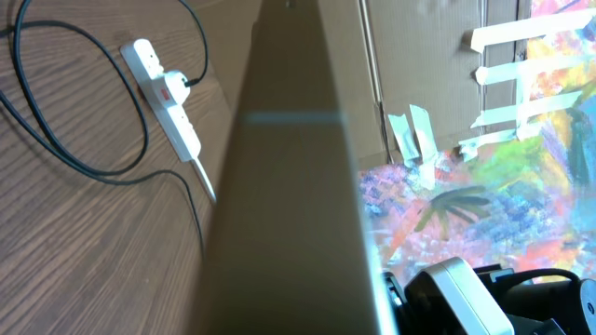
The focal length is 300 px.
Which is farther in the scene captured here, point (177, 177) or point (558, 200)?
point (558, 200)

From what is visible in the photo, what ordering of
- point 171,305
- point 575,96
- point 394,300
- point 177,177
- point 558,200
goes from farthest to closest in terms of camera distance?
point 558,200 > point 575,96 > point 177,177 > point 171,305 > point 394,300

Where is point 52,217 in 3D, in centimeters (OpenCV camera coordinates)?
(-22.8, 4.6, 27.7)

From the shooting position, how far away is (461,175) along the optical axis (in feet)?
3.524

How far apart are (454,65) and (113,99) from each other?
881 mm

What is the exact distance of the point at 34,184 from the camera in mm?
269

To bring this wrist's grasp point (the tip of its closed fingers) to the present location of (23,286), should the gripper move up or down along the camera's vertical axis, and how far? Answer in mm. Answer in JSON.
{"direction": "down", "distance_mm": 61}

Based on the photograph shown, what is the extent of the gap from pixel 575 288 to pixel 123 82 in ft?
1.738

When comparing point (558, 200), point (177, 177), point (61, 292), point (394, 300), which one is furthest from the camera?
point (558, 200)

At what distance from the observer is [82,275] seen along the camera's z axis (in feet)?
0.956

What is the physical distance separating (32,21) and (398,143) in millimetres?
921

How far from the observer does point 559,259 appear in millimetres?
1302

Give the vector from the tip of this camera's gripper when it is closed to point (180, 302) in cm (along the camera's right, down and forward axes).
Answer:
(-16.9, 15.9, 33.5)

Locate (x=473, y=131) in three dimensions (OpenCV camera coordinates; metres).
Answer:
(0.577, -0.120, 0.993)

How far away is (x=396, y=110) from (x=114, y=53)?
2.518 ft

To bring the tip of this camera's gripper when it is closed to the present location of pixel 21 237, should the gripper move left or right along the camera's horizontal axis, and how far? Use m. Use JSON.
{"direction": "left", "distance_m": 0.228}

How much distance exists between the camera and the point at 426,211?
1.150 m

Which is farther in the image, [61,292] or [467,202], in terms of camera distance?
[467,202]

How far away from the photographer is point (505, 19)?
82.5cm

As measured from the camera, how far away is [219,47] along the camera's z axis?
843 mm

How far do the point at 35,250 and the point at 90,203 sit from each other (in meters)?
0.075

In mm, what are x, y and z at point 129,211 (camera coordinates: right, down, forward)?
(-212, 55, 378)

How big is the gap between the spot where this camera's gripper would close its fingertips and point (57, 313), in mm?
282

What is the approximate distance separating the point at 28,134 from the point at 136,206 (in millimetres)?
147

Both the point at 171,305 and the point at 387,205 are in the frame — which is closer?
the point at 171,305

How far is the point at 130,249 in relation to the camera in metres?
0.363

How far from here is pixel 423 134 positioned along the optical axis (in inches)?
38.90
